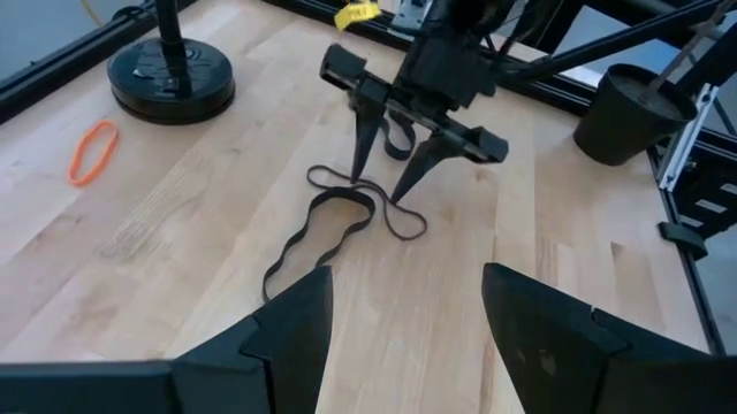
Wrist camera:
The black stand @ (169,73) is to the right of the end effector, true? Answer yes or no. No.
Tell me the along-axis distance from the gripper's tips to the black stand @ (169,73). About 33.0 centimetres, forward only.
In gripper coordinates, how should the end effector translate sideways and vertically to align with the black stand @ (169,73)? Go 23.0 centimetres left and 5.9 centimetres up.
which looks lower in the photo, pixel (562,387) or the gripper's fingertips In the photo, pixel (562,387) appears lower than the gripper's fingertips.
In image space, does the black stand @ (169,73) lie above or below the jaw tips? The black stand @ (169,73) appears above the jaw tips in the image.
